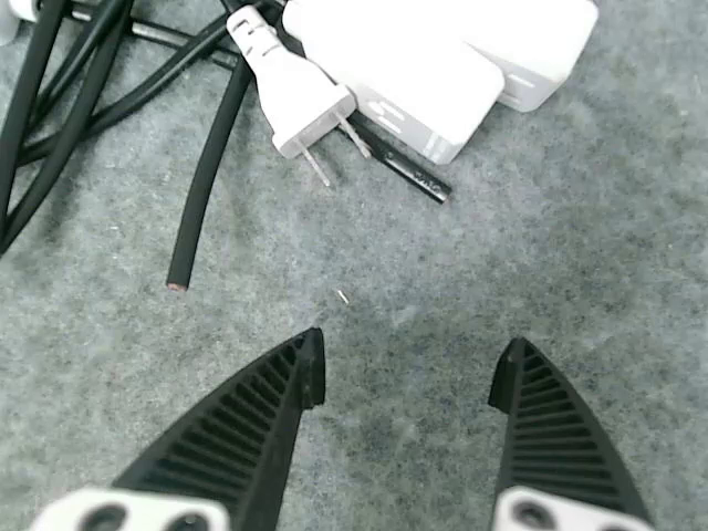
(1) Camera-to-point at (x=135, y=375) range? Roughly is fine.
Solution: About 136 mm
(2) What's the length of the vector from the point at (x=543, y=330) to the point at (x=625, y=281)? Roughly is fine.
Solution: About 27 mm
(3) Camera distance of the point at (x=543, y=330)? Roughly is fine.
Solution: About 139 mm
(4) What's the z-distance of the point at (x=625, y=281) from the camera? Roughly is fine.
Solution: About 141 mm
(5) What's the range from the camera to the point at (x=294, y=24)? Roughly is fine.
Solution: About 125 mm
(6) Determine the distance from the point at (x=135, y=375) to the point at (x=128, y=377). Roughly is fine.
Solution: About 2 mm
(7) How far is the point at (x=177, y=370) from where the picture was taken? Roughly is fine.
Solution: About 137 mm
(8) I'd like the distance from the camera to the point at (x=128, y=377). Roughly is fine.
Solution: About 136 mm
